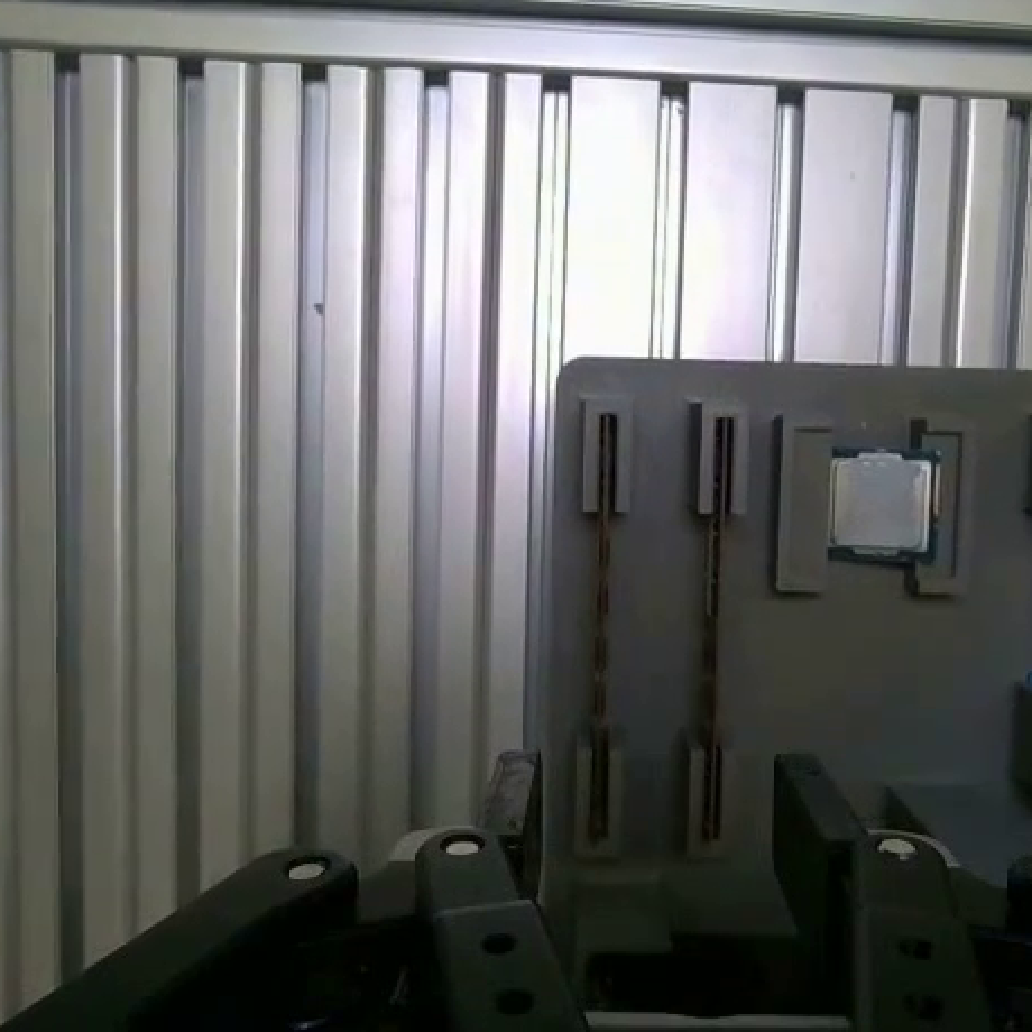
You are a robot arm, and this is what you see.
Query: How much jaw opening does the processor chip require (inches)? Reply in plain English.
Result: My estimate is 1.3 in.
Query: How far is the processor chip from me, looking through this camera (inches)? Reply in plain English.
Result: About 11.4 in from the camera.
